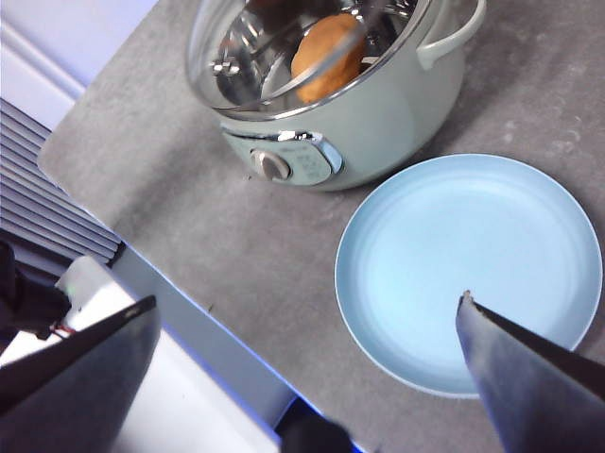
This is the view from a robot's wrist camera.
Left or right: which way must the jaws travel to line up with the orange-brown potato seen at (323, 53)? Answer: right
How far is the orange-brown potato seen at (323, 53) in front of your fingers, counting only the gripper's forward direction (cm)? Just the number. Answer: 30.7
Is the plate seen at (473, 269) positioned less than 58 cm from the arm's fingertips? Answer: Yes.
How far vertically does the orange-brown potato seen at (323, 53) sit from the gripper's forward line, in the gripper's own frame (cm)? Just the number. Positive means up. Answer: +7.8
